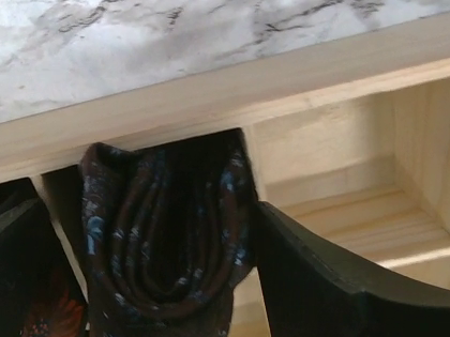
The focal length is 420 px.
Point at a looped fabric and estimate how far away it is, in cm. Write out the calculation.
Position in the image: (166, 208)
Endpoints: (87, 275), (253, 264)
Span in the image = sqrt((253 - 87)^2 + (275 - 264)^2) = 166 px
Real span ≈ 5.4 cm
Depth = focal length * real span / span in the image = 420 * 5.4 / 166 = 13.7 cm
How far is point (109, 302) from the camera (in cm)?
12.4
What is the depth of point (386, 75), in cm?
13.1
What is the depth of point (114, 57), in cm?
18.1
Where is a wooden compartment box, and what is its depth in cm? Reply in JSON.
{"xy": [375, 129], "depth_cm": 19.9}
